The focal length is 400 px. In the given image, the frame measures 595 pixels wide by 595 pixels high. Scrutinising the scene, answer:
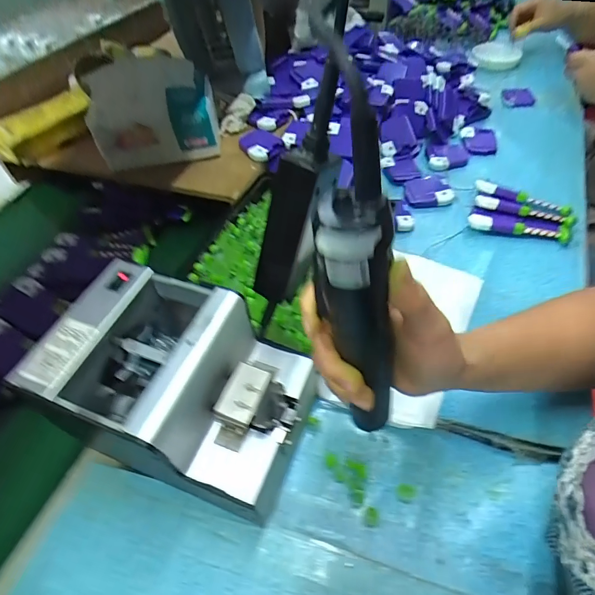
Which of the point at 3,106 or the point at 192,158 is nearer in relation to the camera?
the point at 192,158

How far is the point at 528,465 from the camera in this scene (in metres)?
0.35

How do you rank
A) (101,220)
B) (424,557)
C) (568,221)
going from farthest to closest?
(101,220) → (568,221) → (424,557)

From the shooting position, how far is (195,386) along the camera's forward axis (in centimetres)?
31.8

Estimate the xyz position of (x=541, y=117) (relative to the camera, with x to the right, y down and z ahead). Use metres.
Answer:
(0.480, -0.355, 0.798)

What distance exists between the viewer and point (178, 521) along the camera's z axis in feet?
1.14

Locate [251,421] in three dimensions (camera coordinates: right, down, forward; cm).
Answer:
(-3.4, 9.0, 29.5)

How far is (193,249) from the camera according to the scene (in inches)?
24.06

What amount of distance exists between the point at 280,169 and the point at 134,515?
317 millimetres

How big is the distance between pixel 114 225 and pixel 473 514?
593 mm

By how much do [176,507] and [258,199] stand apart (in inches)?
15.54

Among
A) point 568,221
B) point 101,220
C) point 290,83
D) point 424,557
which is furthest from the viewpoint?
point 290,83

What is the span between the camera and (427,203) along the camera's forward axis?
1.918ft

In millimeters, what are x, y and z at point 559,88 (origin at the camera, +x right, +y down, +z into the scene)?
(524, -417, 808)

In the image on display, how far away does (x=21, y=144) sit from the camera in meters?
0.63

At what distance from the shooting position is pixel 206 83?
1.883 ft

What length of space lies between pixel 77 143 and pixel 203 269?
0.39 m

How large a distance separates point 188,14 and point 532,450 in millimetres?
689

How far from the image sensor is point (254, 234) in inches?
20.12

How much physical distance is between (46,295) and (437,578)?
49.7cm

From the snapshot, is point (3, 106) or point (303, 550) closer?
point (303, 550)

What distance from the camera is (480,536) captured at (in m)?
0.32

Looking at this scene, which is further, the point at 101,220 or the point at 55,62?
the point at 55,62
